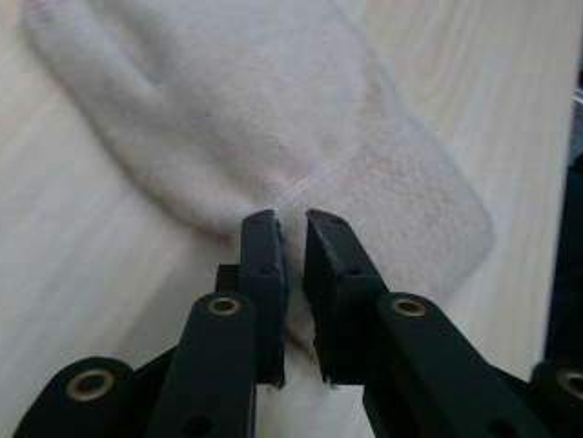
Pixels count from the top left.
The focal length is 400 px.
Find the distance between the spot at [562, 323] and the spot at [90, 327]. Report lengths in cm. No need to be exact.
25 cm

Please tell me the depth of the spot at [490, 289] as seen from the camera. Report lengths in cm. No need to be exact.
15 cm

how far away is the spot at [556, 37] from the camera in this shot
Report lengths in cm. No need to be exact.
21 cm

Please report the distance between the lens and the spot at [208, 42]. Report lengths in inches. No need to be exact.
5 in

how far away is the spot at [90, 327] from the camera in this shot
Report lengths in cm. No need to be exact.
11 cm

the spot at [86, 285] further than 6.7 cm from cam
yes

